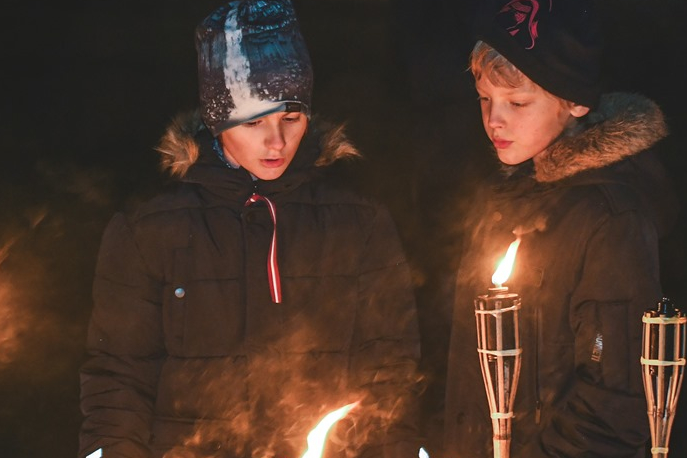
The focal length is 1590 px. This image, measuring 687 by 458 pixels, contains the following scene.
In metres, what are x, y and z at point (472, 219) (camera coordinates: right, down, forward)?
(0.30, -0.02, 3.70)

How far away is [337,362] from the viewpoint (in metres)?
3.30

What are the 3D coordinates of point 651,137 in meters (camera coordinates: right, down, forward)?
(0.68, -0.20, 3.51)

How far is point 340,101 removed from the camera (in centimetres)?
1295

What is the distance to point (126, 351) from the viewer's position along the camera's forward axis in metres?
3.24

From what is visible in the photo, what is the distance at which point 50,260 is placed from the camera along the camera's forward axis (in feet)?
27.8

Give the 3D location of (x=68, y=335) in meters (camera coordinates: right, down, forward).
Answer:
(-1.26, 0.49, 7.25)

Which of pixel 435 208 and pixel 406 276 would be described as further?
pixel 435 208

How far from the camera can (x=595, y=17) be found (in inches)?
142

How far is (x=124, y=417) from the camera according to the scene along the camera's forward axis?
10.4ft

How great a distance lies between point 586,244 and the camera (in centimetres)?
328

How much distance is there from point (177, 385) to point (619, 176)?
1045 millimetres

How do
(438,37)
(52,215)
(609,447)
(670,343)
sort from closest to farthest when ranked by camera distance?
1. (670,343)
2. (609,447)
3. (438,37)
4. (52,215)

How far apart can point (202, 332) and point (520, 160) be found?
0.82m

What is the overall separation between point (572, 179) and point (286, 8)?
28.3 inches

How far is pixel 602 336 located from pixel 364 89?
1035 cm

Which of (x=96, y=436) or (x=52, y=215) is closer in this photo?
(x=96, y=436)

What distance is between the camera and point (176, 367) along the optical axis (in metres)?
3.26

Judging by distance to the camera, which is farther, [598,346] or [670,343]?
[598,346]

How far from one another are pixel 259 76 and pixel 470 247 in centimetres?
67

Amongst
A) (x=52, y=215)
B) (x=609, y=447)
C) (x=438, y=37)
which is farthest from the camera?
(x=52, y=215)

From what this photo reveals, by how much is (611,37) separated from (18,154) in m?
7.64

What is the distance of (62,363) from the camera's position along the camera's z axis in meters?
6.92
